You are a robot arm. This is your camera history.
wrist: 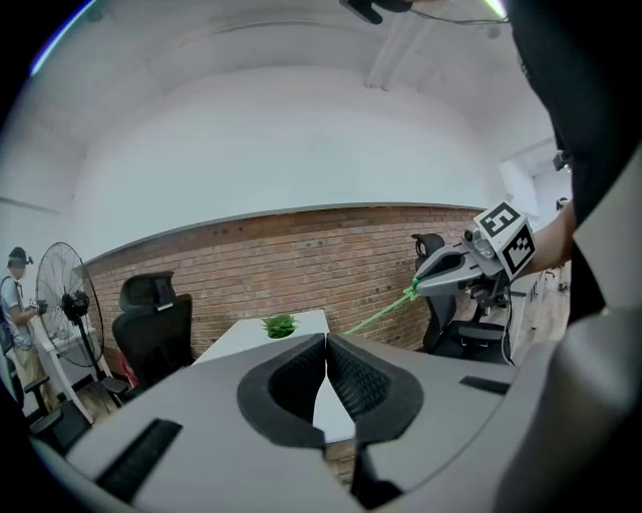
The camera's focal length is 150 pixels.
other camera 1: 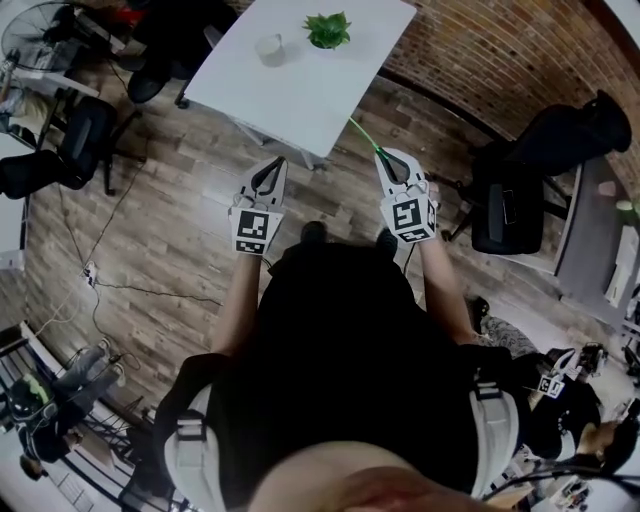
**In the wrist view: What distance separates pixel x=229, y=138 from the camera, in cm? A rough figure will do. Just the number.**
81

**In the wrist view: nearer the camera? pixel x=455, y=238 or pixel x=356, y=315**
pixel x=356, y=315

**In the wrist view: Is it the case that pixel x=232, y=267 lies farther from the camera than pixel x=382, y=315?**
no

